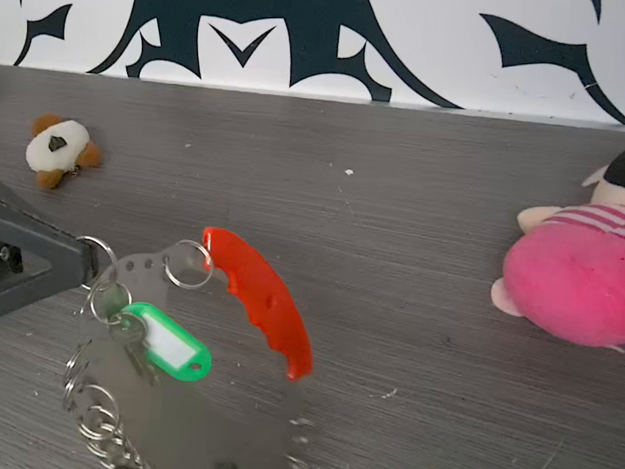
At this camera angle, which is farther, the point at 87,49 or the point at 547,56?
the point at 87,49

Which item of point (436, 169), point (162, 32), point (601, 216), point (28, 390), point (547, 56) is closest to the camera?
point (28, 390)

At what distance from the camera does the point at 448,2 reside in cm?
50.9

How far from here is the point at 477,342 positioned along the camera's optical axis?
38.4 cm

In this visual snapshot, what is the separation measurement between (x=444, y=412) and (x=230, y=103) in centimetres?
38.4

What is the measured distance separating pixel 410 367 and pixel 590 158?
0.904ft

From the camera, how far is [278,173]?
1.587 ft

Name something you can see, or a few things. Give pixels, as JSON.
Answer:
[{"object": "keyring", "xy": [99, 422]}, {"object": "green plastic tag", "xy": [173, 351]}]

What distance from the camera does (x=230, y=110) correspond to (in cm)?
54.6

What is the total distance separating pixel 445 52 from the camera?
1.786 feet

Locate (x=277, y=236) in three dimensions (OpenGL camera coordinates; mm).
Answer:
(-37, -2, -432)

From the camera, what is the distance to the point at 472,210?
464mm

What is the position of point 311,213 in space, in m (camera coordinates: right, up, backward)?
(-0.006, 0.018, -0.452)

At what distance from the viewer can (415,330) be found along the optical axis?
1.261 feet

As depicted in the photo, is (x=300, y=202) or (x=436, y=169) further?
(x=436, y=169)

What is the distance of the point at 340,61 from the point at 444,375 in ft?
1.163

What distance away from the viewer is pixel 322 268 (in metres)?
0.414

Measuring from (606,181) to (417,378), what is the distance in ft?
0.664
